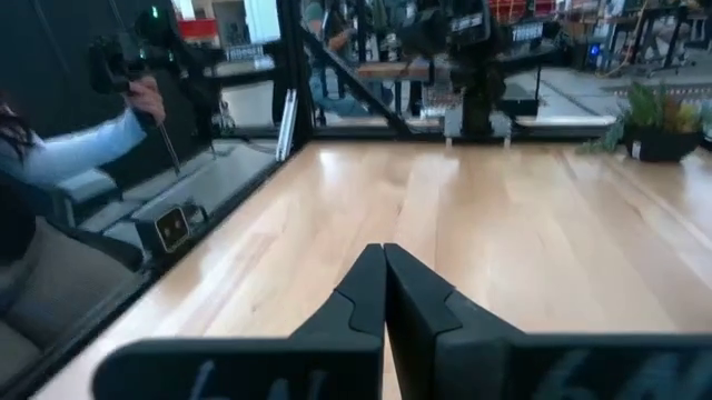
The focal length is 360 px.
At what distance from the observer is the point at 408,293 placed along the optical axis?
3.25 inches

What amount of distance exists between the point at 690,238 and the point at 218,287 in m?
0.499

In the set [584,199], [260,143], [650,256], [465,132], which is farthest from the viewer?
[260,143]

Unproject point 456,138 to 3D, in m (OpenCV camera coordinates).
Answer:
(0.197, -0.120, 0.708)

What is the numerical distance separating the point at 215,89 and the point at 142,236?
20.76 inches

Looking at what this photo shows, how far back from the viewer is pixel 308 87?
0.749 metres

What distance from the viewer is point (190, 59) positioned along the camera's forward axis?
0.760 m

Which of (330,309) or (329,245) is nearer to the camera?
(330,309)

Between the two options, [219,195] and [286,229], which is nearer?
[286,229]

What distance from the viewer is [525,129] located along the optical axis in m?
0.703

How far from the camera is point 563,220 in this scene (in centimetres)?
43.1

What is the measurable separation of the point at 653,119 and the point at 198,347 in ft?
2.283

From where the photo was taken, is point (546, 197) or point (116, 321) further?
point (546, 197)

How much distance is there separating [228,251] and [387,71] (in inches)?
63.51

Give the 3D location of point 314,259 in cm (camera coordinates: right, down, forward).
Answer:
(-4.6, 6.6, 39.4)

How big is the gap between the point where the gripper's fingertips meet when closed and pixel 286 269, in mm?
290

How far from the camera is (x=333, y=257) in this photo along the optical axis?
0.394m

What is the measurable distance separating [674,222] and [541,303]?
0.238 meters

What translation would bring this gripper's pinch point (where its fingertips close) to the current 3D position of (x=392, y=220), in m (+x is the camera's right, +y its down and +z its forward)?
(0.035, 0.009, 0.348)

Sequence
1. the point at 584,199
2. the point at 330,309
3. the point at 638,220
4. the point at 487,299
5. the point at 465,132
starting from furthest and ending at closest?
the point at 465,132, the point at 584,199, the point at 638,220, the point at 487,299, the point at 330,309

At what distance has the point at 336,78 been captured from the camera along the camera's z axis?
0.772 metres

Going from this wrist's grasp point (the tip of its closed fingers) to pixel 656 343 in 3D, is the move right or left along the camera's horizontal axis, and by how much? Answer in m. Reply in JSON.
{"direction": "right", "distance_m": 0.019}

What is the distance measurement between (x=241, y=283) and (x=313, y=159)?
35.7 cm

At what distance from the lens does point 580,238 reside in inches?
15.59

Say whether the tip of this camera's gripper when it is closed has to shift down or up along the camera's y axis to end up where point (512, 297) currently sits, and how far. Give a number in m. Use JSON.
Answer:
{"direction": "down", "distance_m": 0.070}

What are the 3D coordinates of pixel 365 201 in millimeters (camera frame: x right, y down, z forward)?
(13, 4, 511)

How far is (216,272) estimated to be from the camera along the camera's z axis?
38.3 centimetres
